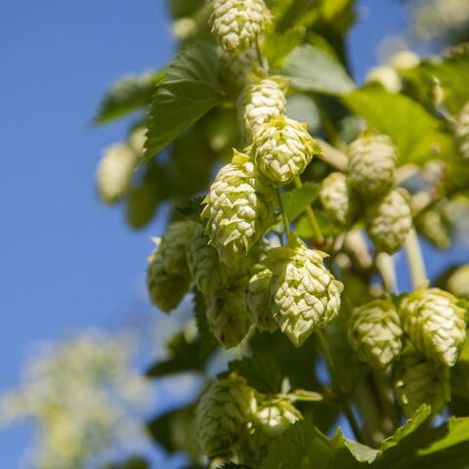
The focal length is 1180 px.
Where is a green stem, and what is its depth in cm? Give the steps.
Pixel: (415, 259)
Edges: (411, 229), (418, 286)
Span in the image = √((418 − 411)² + (286 − 229)²) = 57 px
Actual span ≈ 2.7 cm
Distance from the camera = focal length × actual span ÷ span in the image = 1180 × 2.7 ÷ 57 = 55.9 cm
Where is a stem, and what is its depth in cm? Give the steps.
Pixel: (311, 217)
Edges: (296, 178), (321, 242)
Span in the image = √((321 − 296)² + (242 − 178)²) = 69 px
Actual span ≈ 2.5 cm
Distance from the camera = focal length × actual span ÷ span in the image = 1180 × 2.5 ÷ 69 = 42.8 cm
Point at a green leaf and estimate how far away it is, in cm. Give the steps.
Pixel: (184, 96)
Edges: (146, 157), (213, 47)
Span in the image = √((213 − 146)² + (157 − 47)²) = 129 px
Actual span ≈ 4.8 cm
Distance from the camera = focal length × actual span ÷ span in the image = 1180 × 4.8 ÷ 129 = 43.9 cm
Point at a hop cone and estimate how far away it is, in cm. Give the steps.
Pixel: (237, 209)
Edges: (230, 266), (244, 154)
Span in the image = √((244 − 230)² + (266 − 154)²) = 113 px
Actual span ≈ 3.5 cm
Distance from the camera = focal length × actual span ÷ span in the image = 1180 × 3.5 ÷ 113 = 36.5 cm
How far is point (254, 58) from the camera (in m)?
0.439
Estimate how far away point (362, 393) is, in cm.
50.7
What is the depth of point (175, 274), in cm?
42.5
